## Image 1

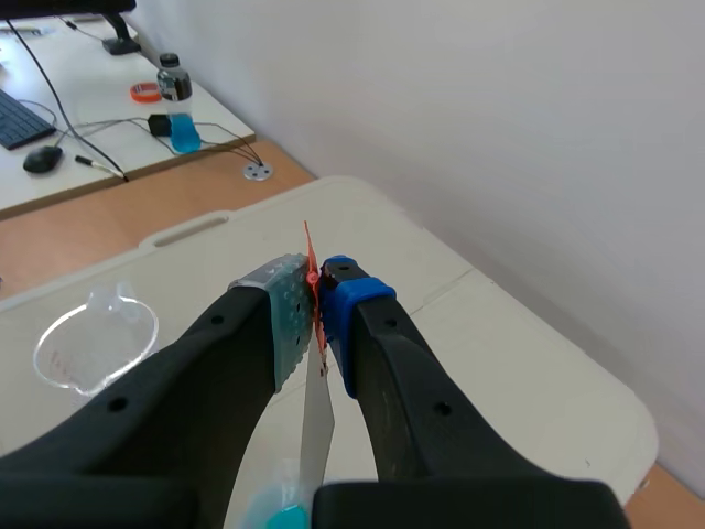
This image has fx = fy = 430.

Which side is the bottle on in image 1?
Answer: left
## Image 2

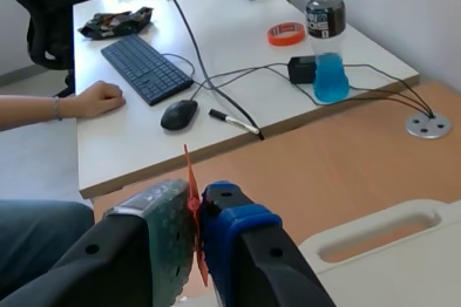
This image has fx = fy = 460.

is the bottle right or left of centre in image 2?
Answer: right
